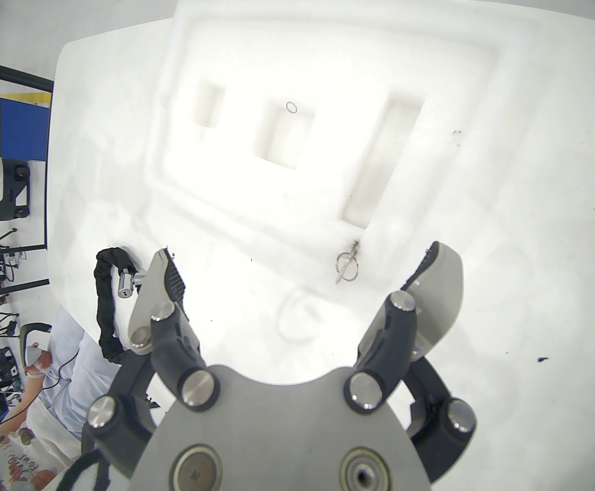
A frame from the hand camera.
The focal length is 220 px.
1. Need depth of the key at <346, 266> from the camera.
approx. 19 cm
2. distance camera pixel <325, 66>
approx. 18 cm
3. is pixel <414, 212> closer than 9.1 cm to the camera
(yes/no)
no
